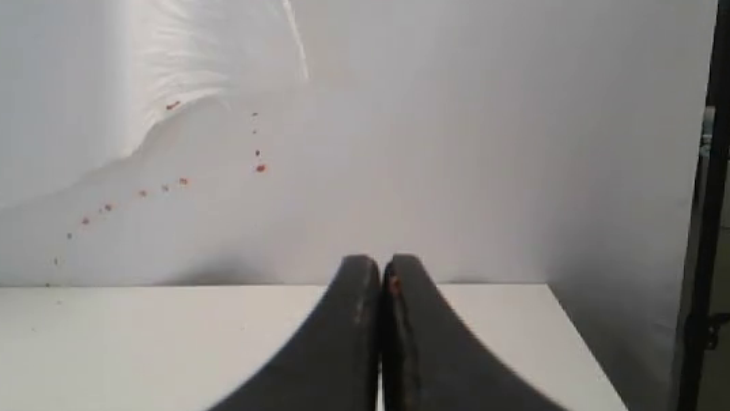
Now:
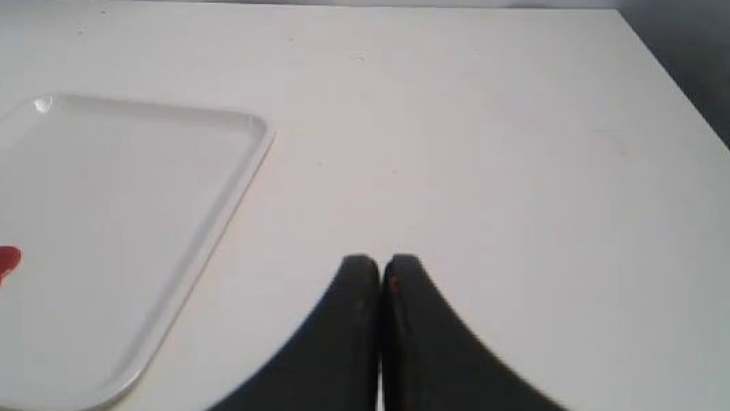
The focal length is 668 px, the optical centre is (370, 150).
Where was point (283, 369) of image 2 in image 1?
on the gripper
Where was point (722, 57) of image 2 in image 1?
[648, 328]
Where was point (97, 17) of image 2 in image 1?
[52, 309]
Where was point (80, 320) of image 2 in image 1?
out of view
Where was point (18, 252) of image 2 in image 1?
out of view
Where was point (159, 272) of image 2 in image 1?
out of view
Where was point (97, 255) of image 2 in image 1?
out of view
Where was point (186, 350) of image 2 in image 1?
out of view
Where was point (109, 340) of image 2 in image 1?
out of view
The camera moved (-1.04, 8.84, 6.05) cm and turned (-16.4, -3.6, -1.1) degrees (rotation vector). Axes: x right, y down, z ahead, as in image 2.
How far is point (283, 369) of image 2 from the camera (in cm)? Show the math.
Same point in image 1: it moves with the camera, so can't triangulate
Depth ≈ 7.8 cm
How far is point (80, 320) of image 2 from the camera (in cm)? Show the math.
Same point in image 1: out of view, so can't triangulate
Depth ≈ 35.2 cm
